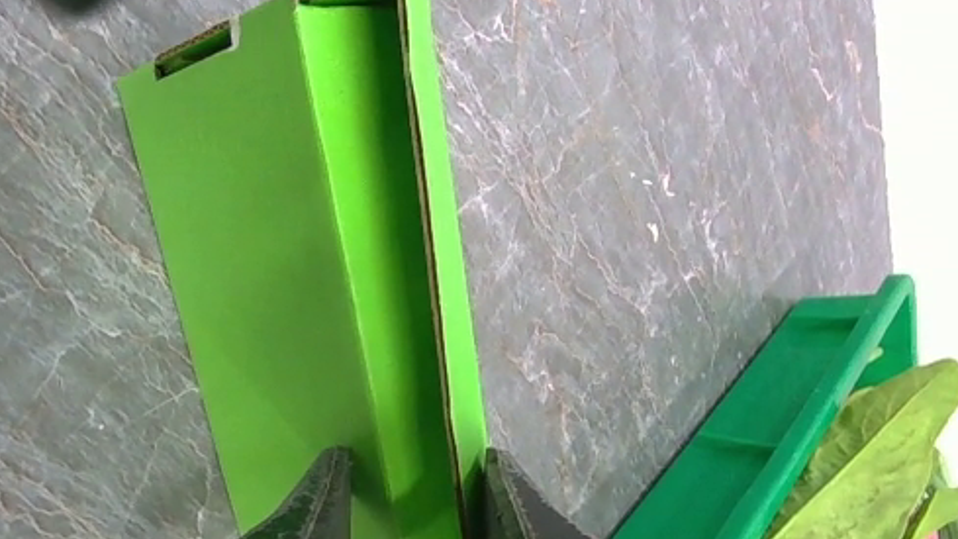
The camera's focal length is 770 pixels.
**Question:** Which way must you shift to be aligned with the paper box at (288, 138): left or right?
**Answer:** Left

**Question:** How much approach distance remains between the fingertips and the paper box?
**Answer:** 1.3 in

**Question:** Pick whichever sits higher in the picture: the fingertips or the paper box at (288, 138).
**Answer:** The paper box at (288, 138)

